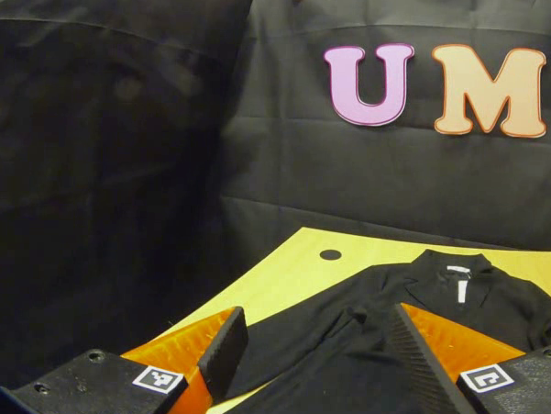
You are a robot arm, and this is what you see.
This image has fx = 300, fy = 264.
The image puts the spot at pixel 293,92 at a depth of 0.921 metres.
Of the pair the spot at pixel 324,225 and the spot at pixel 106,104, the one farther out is the spot at pixel 324,225.
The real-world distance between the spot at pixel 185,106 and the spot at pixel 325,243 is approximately 0.608 metres.
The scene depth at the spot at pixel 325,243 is 0.703 metres.
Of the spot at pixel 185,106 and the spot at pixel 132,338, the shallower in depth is the spot at pixel 132,338.
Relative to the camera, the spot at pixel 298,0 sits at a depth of 0.832 metres.
